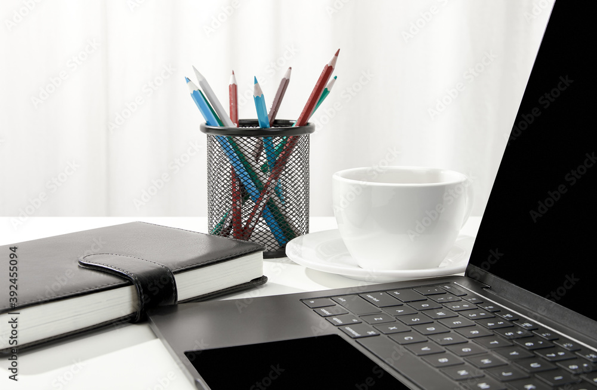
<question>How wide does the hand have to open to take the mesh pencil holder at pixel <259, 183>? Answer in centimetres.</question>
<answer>Close to 7.9 cm.</answer>
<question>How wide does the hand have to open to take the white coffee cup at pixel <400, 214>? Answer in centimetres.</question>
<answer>Close to 9.4 cm.</answer>
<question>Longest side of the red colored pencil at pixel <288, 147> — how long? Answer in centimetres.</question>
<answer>around 16.6 cm</answer>
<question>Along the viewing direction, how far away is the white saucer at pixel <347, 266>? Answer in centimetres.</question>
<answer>The white saucer at pixel <347, 266> sits about 60.3 cm away.</answer>
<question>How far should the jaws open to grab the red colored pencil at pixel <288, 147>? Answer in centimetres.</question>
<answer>Just about 0.6 cm.</answer>
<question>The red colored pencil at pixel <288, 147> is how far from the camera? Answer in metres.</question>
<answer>0.680 m from the camera.</answer>
